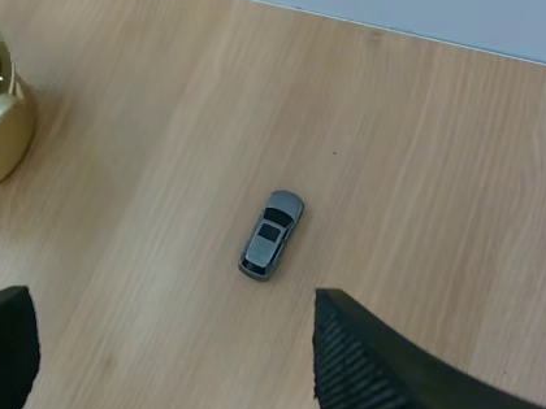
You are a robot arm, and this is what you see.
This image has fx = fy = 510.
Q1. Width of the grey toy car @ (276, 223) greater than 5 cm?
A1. No

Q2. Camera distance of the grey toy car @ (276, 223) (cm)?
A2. 35.5 cm

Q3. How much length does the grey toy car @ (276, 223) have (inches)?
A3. 2.7 in

